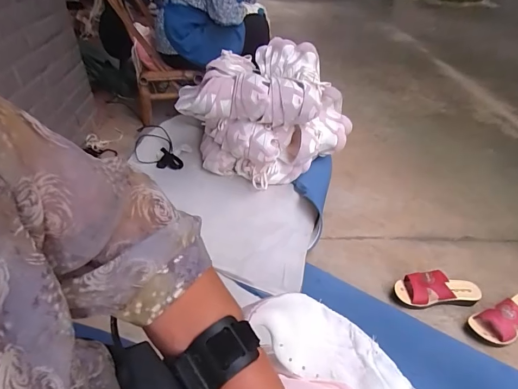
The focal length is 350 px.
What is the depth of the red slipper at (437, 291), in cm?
93.2
